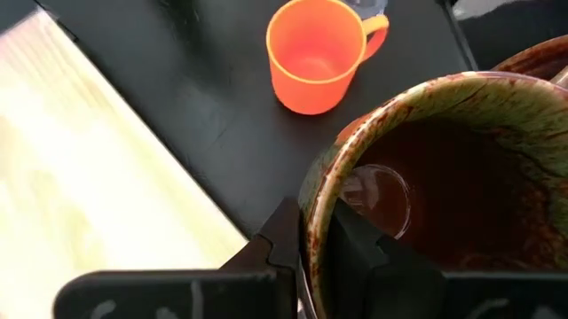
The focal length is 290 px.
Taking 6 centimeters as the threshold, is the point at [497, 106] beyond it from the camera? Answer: yep
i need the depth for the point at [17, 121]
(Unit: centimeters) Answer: Looking through the camera, the point at [17, 121] is about 28.2 centimeters away.
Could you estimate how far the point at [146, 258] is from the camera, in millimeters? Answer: The range from the camera to the point at [146, 258] is 254 millimeters.
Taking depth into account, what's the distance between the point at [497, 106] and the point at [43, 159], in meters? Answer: In the real scene, the point at [497, 106] and the point at [43, 159] are separated by 0.353 meters, point to point.
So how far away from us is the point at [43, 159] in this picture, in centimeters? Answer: The point at [43, 159] has a depth from the camera of 27.3 centimeters.
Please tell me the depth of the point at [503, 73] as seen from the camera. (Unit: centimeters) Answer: The point at [503, 73] appears at a camera distance of 7.9 centimeters.
